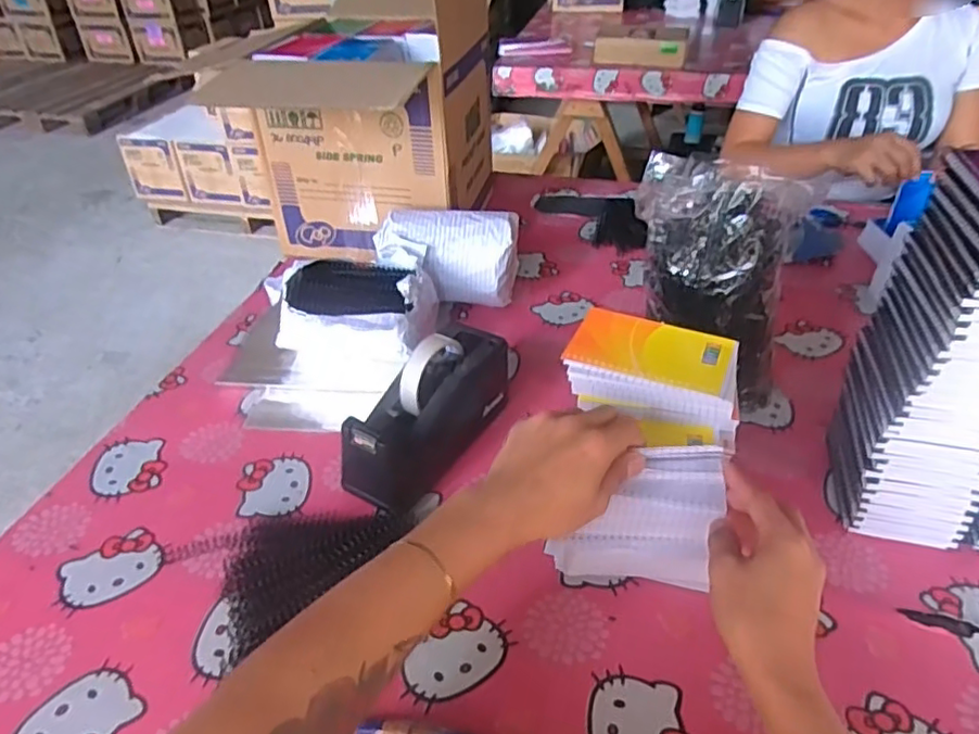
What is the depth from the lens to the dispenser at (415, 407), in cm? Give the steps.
Opposite edges: (503, 338), (351, 494)
True size across the view ≈ 21.9 cm
Size in the image = √((503 − 351)² + (494 − 338)²) = 218 px
Focal length ≈ 660 px
Depth = focal length × true size / size in the image = 660 × 21.9 / 218 = 66.3 cm
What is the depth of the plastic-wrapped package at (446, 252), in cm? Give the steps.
Opposite edges: (376, 256), (518, 259)
True size across the view ≈ 19.0 cm
Size in the image = √((518 − 376)² + (259 − 256)²) = 142 px
Depth = focal length × true size / size in the image = 660 × 19.0 / 142 = 88.3 cm
